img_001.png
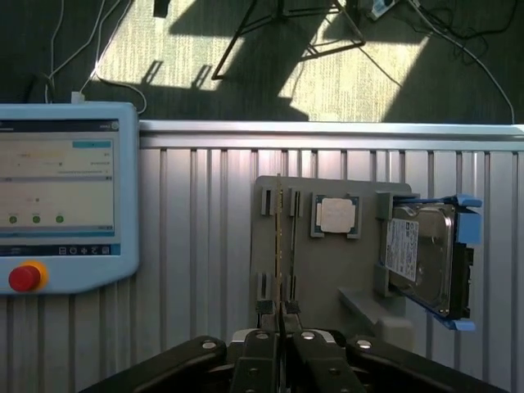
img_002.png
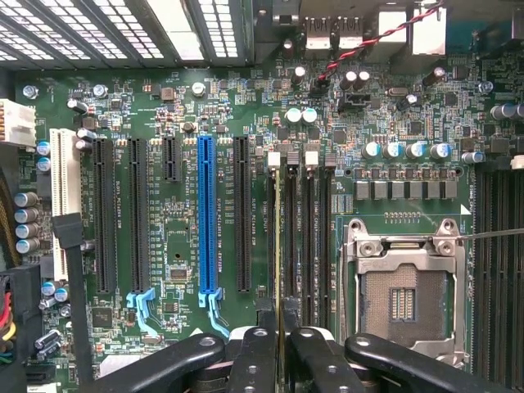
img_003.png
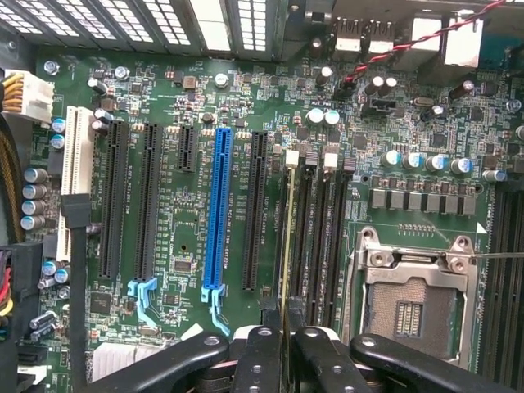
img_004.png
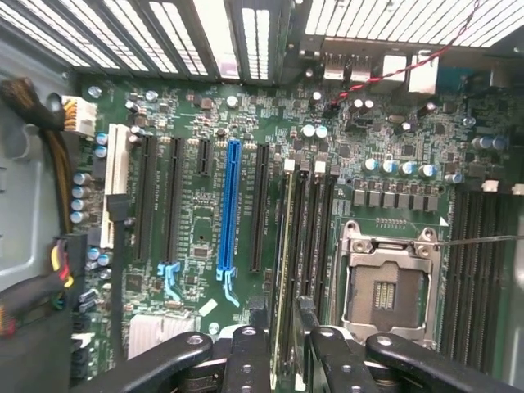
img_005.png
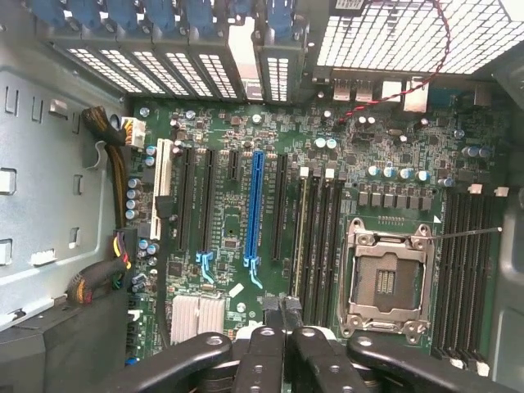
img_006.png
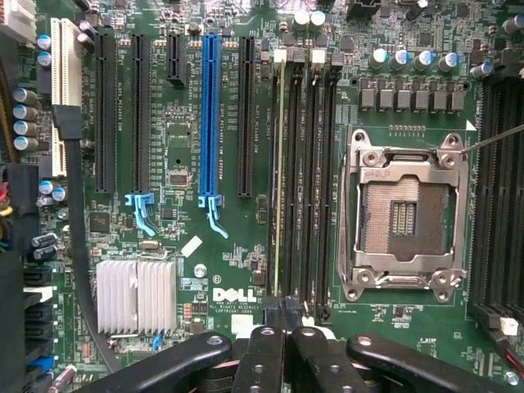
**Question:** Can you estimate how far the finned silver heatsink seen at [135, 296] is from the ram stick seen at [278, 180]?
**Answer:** Roughly 0.108 metres

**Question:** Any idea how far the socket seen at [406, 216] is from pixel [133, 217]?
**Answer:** Roughly 0.164 metres

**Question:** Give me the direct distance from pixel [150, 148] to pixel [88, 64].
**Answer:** Roughly 0.061 metres

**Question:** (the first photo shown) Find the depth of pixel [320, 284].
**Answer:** Roughly 0.421 metres

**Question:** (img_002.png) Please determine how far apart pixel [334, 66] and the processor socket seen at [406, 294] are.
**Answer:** Roughly 0.137 metres

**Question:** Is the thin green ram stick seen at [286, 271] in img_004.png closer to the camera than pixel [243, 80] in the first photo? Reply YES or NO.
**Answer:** YES

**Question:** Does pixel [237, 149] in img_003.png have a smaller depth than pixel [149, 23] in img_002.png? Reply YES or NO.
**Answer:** NO

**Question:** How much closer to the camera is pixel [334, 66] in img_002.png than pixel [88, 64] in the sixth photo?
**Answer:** 0.025 metres

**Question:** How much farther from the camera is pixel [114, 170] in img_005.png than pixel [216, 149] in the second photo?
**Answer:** 0.080 metres

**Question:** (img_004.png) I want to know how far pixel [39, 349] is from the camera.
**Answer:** Roughly 0.183 metres

